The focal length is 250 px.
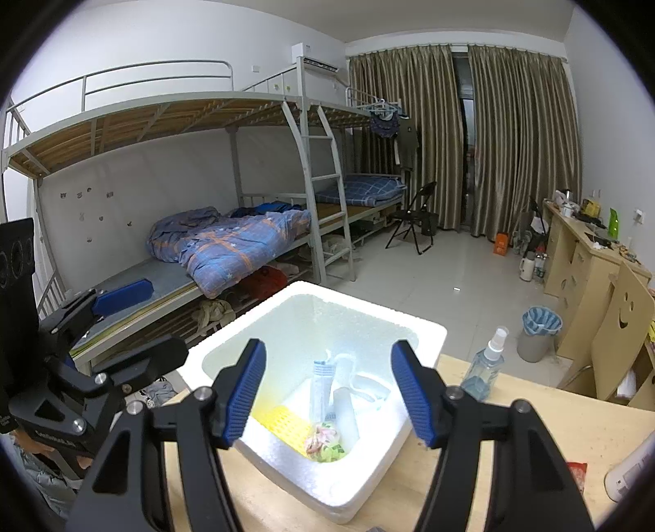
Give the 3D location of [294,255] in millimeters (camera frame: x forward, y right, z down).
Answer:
(2432, -320, -227)

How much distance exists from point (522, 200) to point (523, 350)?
2.219 metres

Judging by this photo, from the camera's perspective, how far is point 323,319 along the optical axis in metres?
0.276

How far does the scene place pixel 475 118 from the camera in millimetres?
2268

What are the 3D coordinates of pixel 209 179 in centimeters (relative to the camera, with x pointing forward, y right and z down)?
(201.6, -109.3, -92.2)

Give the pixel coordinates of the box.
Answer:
[369,487]

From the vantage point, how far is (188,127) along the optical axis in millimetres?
1501

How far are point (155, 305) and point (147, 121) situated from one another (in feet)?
3.732

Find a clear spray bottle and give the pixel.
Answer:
(485,364)

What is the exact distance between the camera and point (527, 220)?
2.122 metres

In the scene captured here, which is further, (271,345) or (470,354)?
(470,354)

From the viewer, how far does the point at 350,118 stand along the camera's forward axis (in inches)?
89.95

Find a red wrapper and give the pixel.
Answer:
(575,471)

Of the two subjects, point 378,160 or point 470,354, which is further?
point 378,160

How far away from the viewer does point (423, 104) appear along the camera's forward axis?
256.7 cm

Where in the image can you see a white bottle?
(631, 475)

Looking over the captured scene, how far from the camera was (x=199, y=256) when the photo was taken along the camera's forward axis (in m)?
1.173

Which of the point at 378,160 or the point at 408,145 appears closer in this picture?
the point at 408,145

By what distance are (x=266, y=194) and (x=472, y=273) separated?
203.5 cm

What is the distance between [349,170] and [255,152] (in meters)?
1.734

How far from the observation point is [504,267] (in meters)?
2.151
